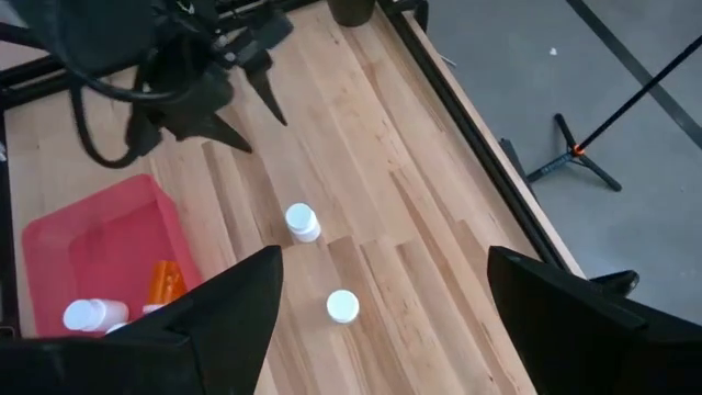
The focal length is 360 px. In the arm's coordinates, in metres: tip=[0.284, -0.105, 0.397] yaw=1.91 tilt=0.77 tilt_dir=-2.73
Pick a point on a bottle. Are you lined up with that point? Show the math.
Bottle: at (301, 217)
Going straight down, the gripper lands at: (388, 330)
Offset right in the picture ≈ -0.112 m
Offset up in the picture ≈ 0.137 m
Picture right, in the arm's axes = (cos(yaw), sin(yaw)) = (cos(1.91), sin(1.91)) = (-0.333, 0.943)
Picture up, in the arm's axes = (-sin(yaw), cos(yaw)) = (-0.943, -0.333)
Move = offset right * picture right + offset up * picture up = -0.112 * (-0.333, 0.943) + 0.137 * (-0.943, -0.333) = (-0.092, -0.151) m
Goal = tip + move = (0.284, -0.105) + (-0.092, -0.151) = (0.192, -0.256) m
Distance to move = sqrt((-0.092)^2 + (-0.151)^2) = 0.177 m
Lined up (within 0.02 m)? 0.177 >= 0.02, so no
